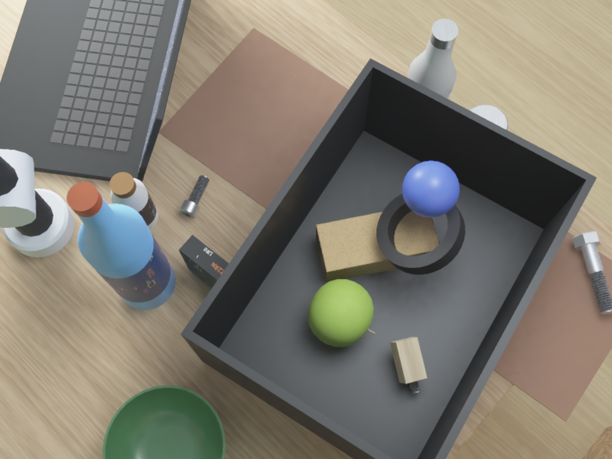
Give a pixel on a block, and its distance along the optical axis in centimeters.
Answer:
(408, 359), 90.8 centimeters

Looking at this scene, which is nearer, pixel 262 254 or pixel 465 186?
pixel 262 254

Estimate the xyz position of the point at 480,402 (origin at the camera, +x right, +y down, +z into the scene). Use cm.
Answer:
(21.8, 21.7, 94.2)

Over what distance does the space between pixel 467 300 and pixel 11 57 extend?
0.741 metres

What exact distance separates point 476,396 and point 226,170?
47.1 cm

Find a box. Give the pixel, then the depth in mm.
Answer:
(361,247), 952 mm

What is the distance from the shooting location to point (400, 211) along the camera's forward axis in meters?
0.942

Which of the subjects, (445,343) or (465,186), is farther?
(465,186)

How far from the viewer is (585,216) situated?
102.5cm

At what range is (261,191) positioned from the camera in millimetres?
1038

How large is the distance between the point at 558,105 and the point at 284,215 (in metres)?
1.232

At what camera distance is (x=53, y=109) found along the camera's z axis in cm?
107.2

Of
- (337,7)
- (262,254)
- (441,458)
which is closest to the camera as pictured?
(441,458)

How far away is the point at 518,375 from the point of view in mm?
951

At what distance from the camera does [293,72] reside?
110.1 cm

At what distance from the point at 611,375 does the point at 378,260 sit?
97.3 cm

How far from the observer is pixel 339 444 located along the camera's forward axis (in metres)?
0.852

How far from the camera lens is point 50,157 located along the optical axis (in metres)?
1.046

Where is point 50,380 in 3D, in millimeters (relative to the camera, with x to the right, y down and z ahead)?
(-325, 192, 954)
